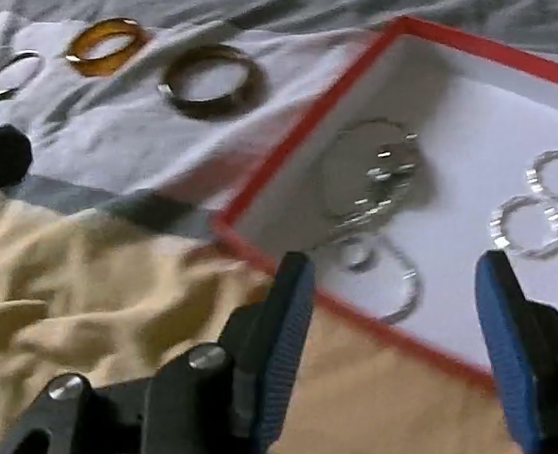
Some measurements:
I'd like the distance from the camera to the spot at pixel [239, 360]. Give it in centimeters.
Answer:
Approximately 8.8 cm.
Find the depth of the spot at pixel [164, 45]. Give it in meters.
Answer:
Approximately 0.388 m.
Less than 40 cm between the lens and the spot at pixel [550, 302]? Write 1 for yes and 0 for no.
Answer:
1
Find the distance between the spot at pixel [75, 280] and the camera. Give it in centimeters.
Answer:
Approximately 27.9 cm.
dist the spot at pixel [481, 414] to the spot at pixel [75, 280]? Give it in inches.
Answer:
Approximately 9.2 in.
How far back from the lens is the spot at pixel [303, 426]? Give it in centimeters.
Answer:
Approximately 22.4 cm.
